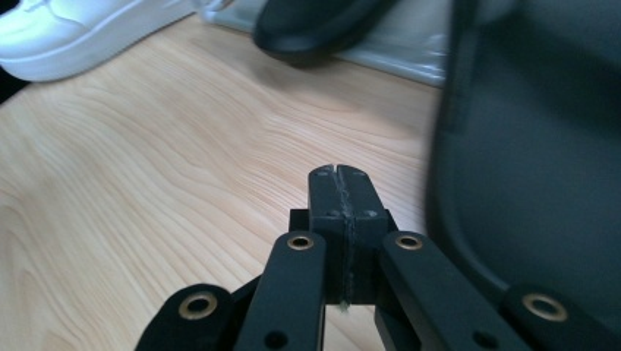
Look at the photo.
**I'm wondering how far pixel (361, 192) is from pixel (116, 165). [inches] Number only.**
9.1

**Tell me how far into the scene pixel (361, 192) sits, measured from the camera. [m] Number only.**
0.089

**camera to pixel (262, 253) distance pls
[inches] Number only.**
6.8

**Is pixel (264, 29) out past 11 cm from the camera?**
yes

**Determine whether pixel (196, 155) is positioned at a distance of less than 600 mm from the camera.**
yes

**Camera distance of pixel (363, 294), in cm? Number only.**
8.2

